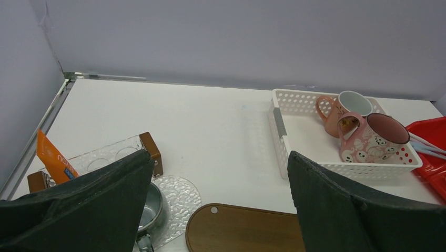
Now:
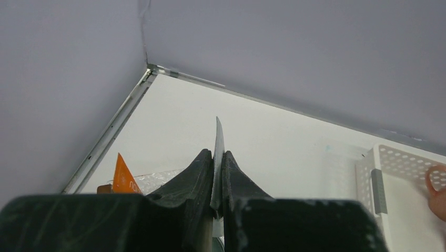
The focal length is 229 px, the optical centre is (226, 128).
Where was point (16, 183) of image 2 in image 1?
out of view
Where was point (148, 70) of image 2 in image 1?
[66, 80]
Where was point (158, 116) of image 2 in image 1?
[83, 114]
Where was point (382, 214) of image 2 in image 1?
[283, 136]
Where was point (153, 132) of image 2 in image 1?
[82, 128]
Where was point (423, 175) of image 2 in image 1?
[315, 108]
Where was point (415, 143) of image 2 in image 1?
[311, 90]
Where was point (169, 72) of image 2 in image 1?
[88, 76]
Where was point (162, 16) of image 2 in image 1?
[64, 22]
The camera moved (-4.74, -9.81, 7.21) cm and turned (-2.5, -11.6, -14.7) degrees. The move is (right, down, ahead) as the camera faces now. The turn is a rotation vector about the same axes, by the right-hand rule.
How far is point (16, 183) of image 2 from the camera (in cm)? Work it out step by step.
Same point in image 1: out of view, so can't triangulate
Depth ~ 32.4 cm
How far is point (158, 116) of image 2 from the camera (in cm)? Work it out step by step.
Same point in image 1: (83, 114)
Lens distortion: small
Without the rotation = (83, 114) rotated by (2.5, 11.6, 14.7) degrees = (148, 79)
Parallax in y = 79 - 116 = -37 px
Pixels from centre = 79 - 128 = -49 px
Depth = (focal length * move down - pixels from centre * move ahead) / parallax = (229 * (-9.81) - (-49) * 7.21) / (-37) = (-2246.49 - (-353.29)) / (-37) = -1893.2 / (-37) = 51.2 cm
